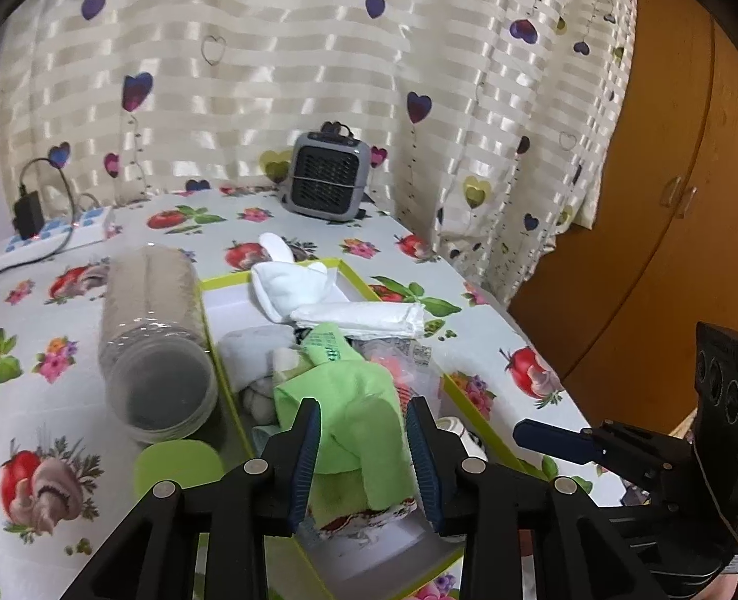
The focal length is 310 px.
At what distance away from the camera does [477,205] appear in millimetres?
682

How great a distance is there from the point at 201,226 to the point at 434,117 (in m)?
0.44

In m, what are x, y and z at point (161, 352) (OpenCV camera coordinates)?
(-0.123, 0.029, 0.153)

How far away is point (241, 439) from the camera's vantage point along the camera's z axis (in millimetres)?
159

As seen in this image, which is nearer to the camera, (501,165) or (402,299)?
(402,299)

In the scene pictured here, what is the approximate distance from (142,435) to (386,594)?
0.16 meters

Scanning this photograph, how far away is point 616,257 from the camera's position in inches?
27.20

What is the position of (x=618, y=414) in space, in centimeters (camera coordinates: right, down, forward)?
(79.1, 33.6, 70.0)

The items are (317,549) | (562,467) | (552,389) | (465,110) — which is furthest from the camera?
(465,110)

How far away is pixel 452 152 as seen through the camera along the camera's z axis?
521mm

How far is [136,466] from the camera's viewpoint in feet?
0.33

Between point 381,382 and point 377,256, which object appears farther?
point 377,256

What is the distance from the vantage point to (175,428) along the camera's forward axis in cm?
12.3

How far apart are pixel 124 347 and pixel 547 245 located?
0.99 meters

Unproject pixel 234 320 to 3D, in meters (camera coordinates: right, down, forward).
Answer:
(-0.120, 0.017, 0.262)

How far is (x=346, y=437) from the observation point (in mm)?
136

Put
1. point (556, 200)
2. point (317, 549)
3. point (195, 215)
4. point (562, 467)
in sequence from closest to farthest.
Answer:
point (317, 549)
point (562, 467)
point (195, 215)
point (556, 200)

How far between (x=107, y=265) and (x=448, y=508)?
41.7 cm

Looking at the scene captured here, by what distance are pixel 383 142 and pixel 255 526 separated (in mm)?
653

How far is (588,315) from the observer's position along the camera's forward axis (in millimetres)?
787

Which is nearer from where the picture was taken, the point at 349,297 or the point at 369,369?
the point at 369,369

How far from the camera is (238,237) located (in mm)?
387

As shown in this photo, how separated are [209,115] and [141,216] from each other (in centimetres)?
19.5
